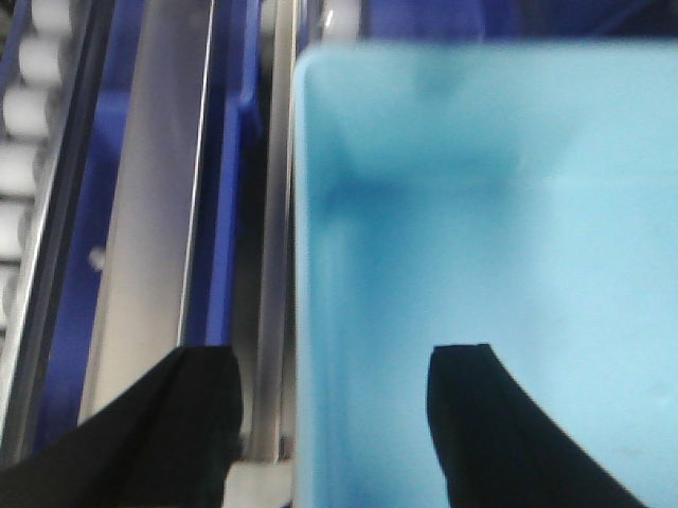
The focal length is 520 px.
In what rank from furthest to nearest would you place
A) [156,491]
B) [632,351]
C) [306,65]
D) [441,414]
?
[632,351] → [306,65] → [441,414] → [156,491]

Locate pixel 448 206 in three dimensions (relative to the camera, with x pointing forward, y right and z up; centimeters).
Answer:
(26.5, 6.2, 1.2)

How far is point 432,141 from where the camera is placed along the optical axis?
9.44 inches

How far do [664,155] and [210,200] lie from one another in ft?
0.710

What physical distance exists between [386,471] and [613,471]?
10.0 cm

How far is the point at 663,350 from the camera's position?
0.245 m

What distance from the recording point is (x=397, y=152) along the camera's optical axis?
24.6 cm

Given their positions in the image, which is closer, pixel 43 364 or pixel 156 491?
pixel 156 491

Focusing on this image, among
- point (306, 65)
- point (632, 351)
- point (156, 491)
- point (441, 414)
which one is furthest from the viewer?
point (632, 351)

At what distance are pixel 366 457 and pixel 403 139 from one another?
143 mm

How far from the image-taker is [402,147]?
0.243 metres

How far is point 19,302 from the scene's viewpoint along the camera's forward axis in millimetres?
237

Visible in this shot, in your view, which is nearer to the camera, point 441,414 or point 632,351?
point 441,414

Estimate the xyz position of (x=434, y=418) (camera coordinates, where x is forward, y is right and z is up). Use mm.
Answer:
(100, 20, -36)

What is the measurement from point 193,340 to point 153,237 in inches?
1.94

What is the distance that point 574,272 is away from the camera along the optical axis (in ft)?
0.839

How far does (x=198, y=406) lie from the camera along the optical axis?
0.086 m

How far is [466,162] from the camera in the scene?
25.5cm

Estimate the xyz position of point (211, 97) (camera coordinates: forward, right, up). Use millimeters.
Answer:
(267, -59, 68)

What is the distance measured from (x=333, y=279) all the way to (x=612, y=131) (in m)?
0.144

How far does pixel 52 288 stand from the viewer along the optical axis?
0.814 ft

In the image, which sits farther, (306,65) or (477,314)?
(477,314)

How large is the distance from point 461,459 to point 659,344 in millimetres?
214
